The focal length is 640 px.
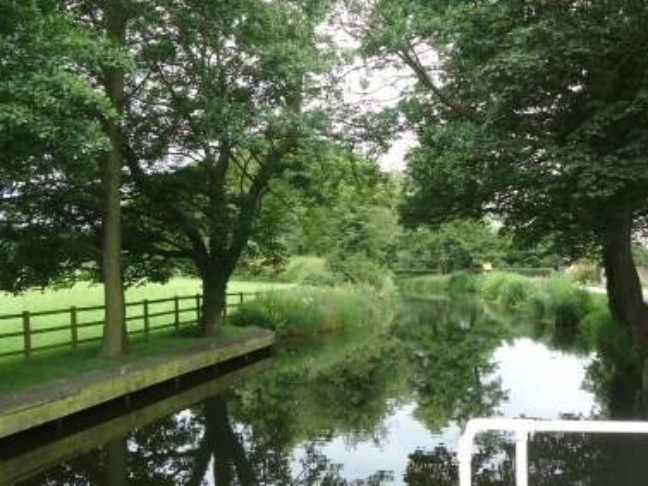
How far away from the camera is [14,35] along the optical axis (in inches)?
308

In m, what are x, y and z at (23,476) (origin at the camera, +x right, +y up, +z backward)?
(-3.69, -2.88, -8.01)

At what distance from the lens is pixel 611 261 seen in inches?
559

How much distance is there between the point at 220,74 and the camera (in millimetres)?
14183

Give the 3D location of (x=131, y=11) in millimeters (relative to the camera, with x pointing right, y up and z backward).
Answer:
(-3442, 4164, -11915)

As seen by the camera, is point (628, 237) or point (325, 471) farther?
point (628, 237)

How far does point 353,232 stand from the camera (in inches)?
1516

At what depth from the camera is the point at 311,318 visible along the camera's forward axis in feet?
77.2

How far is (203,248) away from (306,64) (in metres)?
6.57

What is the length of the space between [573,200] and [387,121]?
203 inches

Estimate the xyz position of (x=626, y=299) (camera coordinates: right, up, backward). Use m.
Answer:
(6.52, -1.22, -13.35)

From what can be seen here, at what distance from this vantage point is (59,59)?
332 inches

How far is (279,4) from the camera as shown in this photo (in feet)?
47.7

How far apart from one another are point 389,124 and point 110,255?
21.8 feet

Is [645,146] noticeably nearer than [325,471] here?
No

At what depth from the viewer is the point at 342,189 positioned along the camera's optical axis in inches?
908

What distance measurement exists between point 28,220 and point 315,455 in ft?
27.6

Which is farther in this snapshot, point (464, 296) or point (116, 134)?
point (464, 296)

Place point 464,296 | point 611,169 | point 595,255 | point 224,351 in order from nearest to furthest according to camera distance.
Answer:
1. point 611,169
2. point 224,351
3. point 595,255
4. point 464,296

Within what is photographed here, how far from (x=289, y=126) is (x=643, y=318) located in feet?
28.3

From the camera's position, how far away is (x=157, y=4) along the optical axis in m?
11.9

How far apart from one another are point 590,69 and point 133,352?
10804mm

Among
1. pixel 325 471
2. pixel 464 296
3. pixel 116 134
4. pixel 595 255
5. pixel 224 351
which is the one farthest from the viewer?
pixel 464 296
